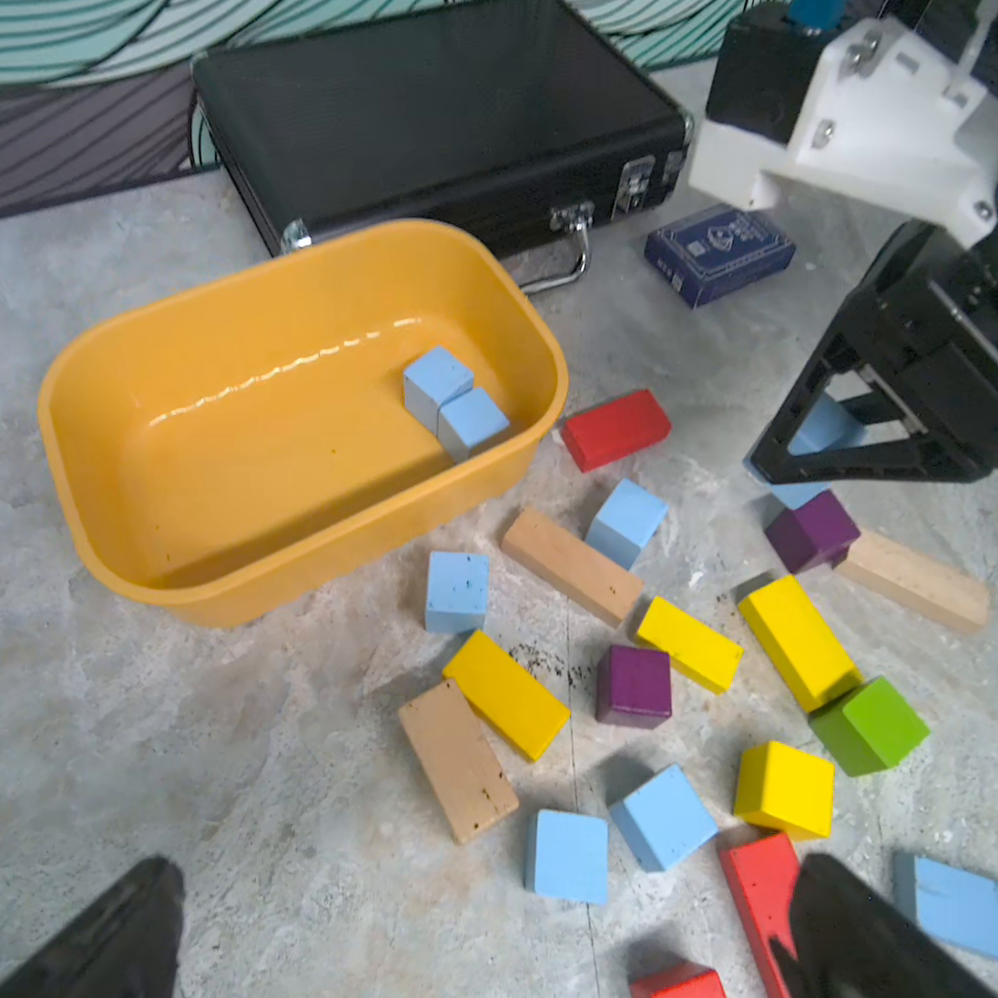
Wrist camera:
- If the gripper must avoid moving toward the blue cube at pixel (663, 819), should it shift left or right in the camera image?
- Left
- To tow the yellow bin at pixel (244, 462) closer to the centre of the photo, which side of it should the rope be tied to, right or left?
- Right
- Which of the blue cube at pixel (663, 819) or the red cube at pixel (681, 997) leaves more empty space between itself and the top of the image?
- The red cube
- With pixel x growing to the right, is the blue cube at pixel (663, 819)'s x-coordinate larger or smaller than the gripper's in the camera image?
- Larger
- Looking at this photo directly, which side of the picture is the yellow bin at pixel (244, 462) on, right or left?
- Left
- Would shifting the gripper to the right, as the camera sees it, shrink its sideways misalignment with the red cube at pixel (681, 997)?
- Yes
